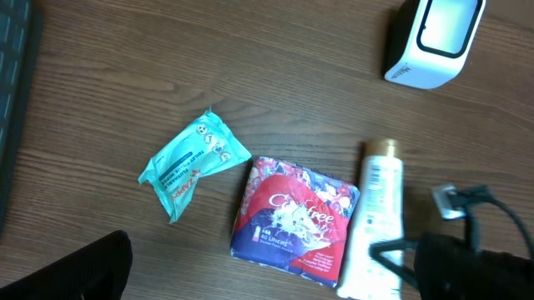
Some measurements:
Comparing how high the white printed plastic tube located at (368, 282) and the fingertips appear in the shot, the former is lower.
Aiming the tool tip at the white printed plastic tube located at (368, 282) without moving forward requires 12.4 centimetres to the right and 21.8 centimetres down.
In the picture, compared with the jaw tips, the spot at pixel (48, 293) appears lower.
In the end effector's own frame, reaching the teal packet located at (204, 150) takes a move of 7.6 centimetres to the left, 7.2 centimetres down and 22.6 centimetres forward.
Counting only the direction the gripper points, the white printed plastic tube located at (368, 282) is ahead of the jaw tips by 15.5 centimetres.
